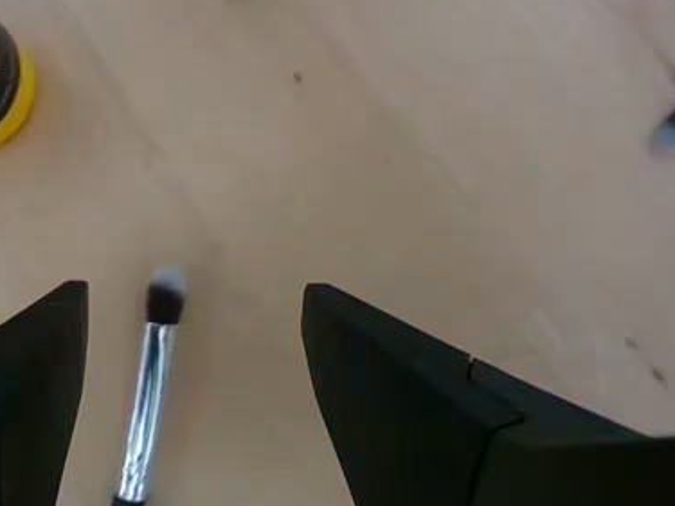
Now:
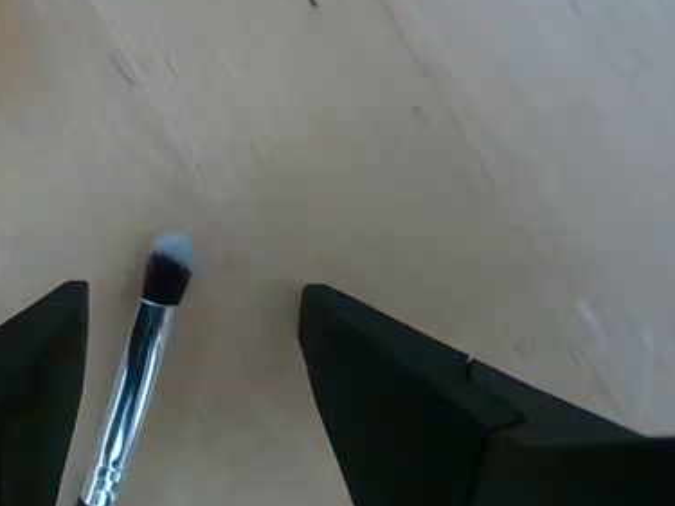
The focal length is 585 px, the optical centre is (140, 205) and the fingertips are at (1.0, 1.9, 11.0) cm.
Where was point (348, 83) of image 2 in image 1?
[328, 137]
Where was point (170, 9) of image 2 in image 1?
[179, 87]
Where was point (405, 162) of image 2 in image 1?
[379, 199]
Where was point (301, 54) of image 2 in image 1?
[289, 116]
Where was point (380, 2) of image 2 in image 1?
[352, 75]
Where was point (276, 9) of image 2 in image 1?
[266, 84]
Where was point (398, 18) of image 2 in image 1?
[367, 87]
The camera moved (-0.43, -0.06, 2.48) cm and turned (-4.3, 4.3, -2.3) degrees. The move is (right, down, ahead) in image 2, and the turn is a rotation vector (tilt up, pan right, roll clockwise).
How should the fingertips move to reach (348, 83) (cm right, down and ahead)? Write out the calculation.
In image 1: (328, 137)
Lens distortion: small
With the camera's turn undone = (328, 137) rotated by (4.3, -4.3, 2.3) degrees = (286, 101)
Disparity in x = 286 − 348 = -62 px
Pixels from centre = 286 − 140 = 146 px
Depth = (focal length × move right − pixels from centre × move ahead) / disparity = (585 × (-0.43) − 146 × 2.48) / (-62) = (-251.55 − 362.08) / (-62) = -613.63 / (-62) = 9.9 cm
Right of the camera = (x − centre x) × depth / focal length = (348 − 140) × 9.9 / 585 = 3.5 cm
Down from the camera = (y − centre y) × depth / focal length = (83 − 205) × 9.9 / 585 = -2.1 cm
Offset = (right, down, depth) − fingertips = (3.5, -2.1, 9.9) − (1.0, 1.9, 11.0) = (2.5, -4.0, -1.1) cm
If I closed now, would that point be between the fingertips? no
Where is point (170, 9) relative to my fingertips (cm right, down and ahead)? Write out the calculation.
In image 1: (179, 87)
Lens distortion: small
With the camera's turn undone = (179, 87) rotated by (4.3, -4.3, 2.3) degrees = (141, 42)
Disparity in y = 42 − 9 = 33 px
Pixels from centre = 42 − 205 = -163 px
Depth = (focal length × move down − pixels from centre × move ahead) / disparity = (585 × (-0.06) − (-163) × 2.48) / 33 = (-35.1 − (-404.24)) / 33 = 369.14 / 33 = 11.2 cm
Right of the camera = (x − centre x) × depth / focal length = (170 − 140) × 11.2 / 585 = 0.6 cm
Down from the camera = (y − centre y) × depth / focal length = (9 − 205) × 11.2 / 585 = -3.8 cm
Offset = (right, down, depth) − fingertips = (0.6, -3.8, 11.2) − (1.0, 1.9, 11.0) = (-0.4, -5.7, 0.2) cm
If I closed now, would that point be between the fingertips? no
